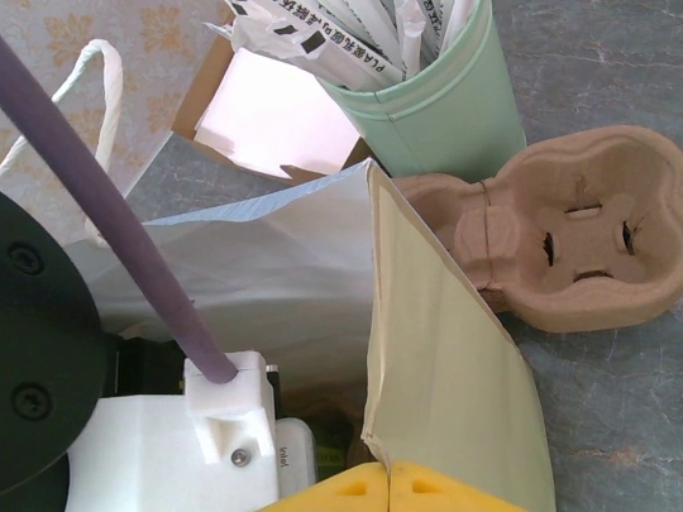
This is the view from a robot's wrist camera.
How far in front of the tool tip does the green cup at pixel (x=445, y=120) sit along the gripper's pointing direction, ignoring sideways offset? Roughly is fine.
23cm
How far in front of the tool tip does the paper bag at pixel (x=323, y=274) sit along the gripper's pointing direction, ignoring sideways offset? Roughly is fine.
7cm
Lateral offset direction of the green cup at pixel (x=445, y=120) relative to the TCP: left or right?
Right
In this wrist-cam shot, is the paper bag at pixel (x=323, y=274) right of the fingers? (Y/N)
N
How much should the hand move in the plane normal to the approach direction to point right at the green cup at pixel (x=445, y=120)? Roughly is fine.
3cm to the right; 4cm up
